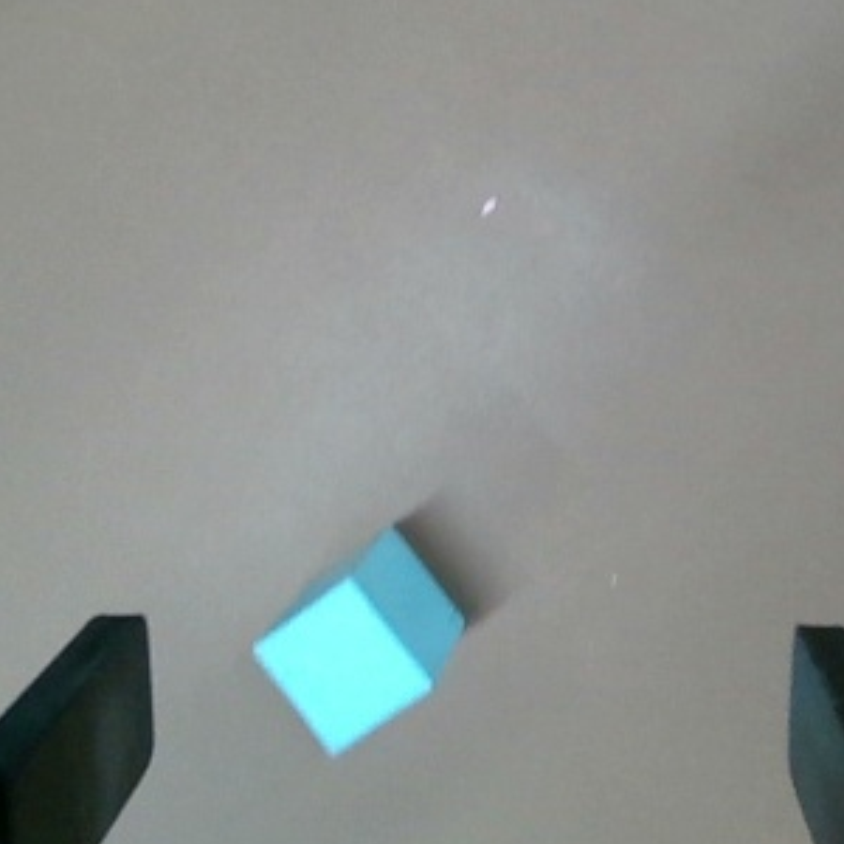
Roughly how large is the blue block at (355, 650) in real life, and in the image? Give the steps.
Actual size ≈ 8.3 cm
Endpoints: (290, 700), (441, 586)
Size in the image = √((441 - 290)² + (700 - 586)²) = 189 px
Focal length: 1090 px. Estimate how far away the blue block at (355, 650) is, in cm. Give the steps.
Depth = focal length · actual size / size in the image = 1090 · 8.3 / 189 = 47.9 cm
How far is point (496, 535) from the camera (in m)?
0.51
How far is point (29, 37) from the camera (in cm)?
51.8
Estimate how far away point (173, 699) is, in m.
0.55
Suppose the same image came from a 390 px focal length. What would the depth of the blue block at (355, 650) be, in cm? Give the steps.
Depth = focal length · actual size / size in the image = 390 · 8.3 / 189 = 17.1 cm
